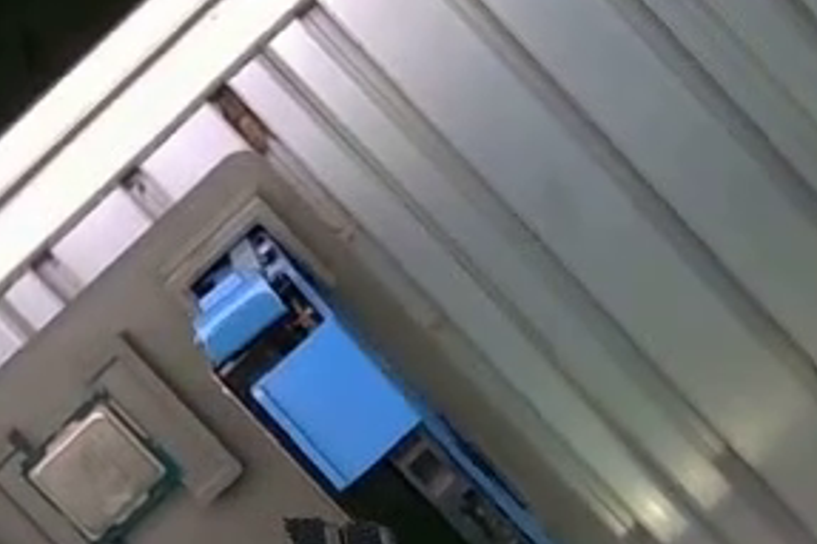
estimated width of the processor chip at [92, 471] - 0.035 metres
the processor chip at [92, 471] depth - 0.348 metres
